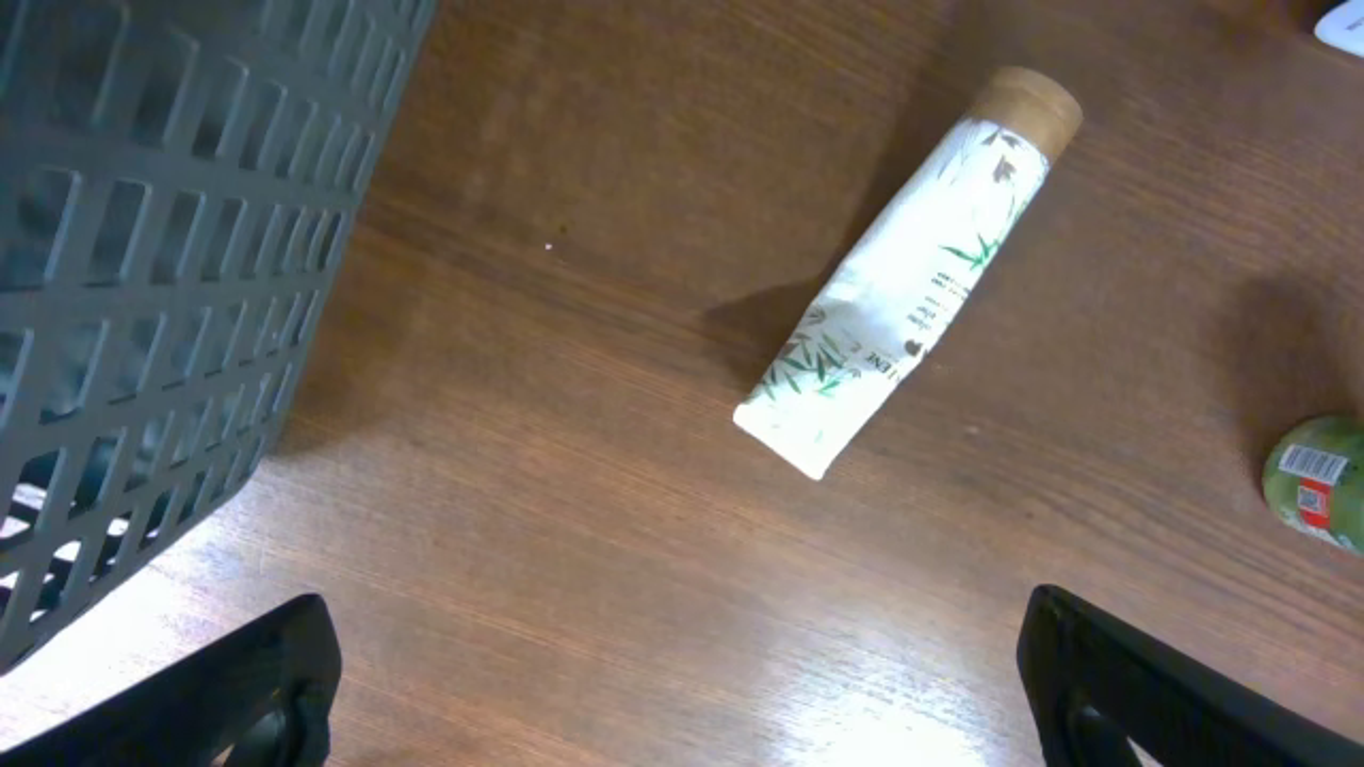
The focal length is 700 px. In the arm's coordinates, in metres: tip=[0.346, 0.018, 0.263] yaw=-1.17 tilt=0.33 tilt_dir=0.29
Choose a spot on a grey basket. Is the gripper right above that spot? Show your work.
Grey basket: pixel (197, 109)
Where the gripper would land: (662, 383)
Gap right in the picture: about -0.121 m
Gap up in the picture: about 0.093 m
Picture right, in the arm's axes = (cos(yaw), sin(yaw)) = (cos(-1.17), sin(-1.17)) = (0.390, -0.921)
Picture up, in the arm's axes = (-sin(yaw), cos(yaw)) = (0.921, 0.390)
Move = gap right * picture right + gap up * picture up = -0.121 * (0.390, -0.921) + 0.093 * (0.921, 0.390) = (0.038, 0.148) m
Target = tip + move = (0.346, 0.018) + (0.038, 0.148) = (0.384, 0.166) m
Length of the move = sqrt(0.038^2 + 0.148^2) = 0.153 m
Lined up (within 0.02 m)? 0.153 >= 0.02, so no
